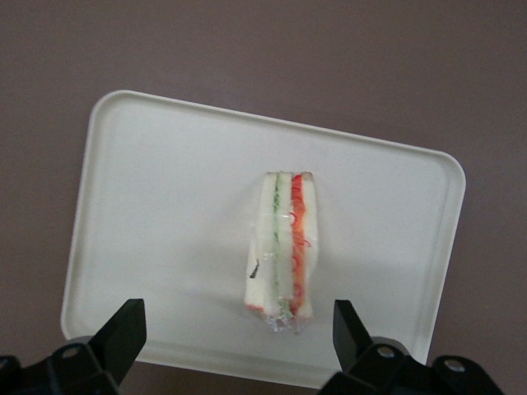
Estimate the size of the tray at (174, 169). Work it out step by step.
True span ≈ 38.1 cm
Opposite edges: (76, 214), (442, 285)
Span in the image = √((442 - 76)² + (285 - 214)²) = 373 px
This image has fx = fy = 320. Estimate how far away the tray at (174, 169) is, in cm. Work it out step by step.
Distance from the camera = focal length · true span / span in the image = 320 · 38.1 / 373 = 32.7 cm
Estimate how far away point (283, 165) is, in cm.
32.0
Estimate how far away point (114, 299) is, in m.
0.322
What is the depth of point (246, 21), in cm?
31.2
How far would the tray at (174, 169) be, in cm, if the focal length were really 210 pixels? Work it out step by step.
Distance from the camera = focal length · true span / span in the image = 210 · 38.1 / 373 = 21.5 cm
